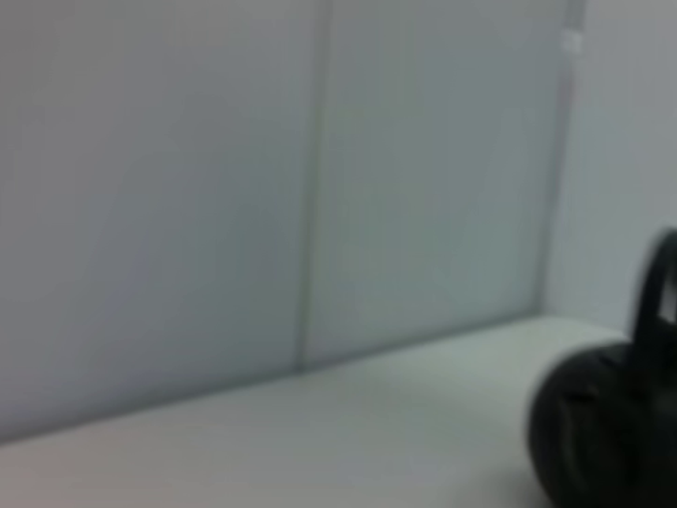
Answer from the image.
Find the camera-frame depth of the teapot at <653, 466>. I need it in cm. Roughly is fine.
39
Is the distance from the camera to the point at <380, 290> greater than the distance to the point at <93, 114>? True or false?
true
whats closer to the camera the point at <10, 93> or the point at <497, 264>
point at <10, 93>
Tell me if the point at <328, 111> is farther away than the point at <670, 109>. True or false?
false
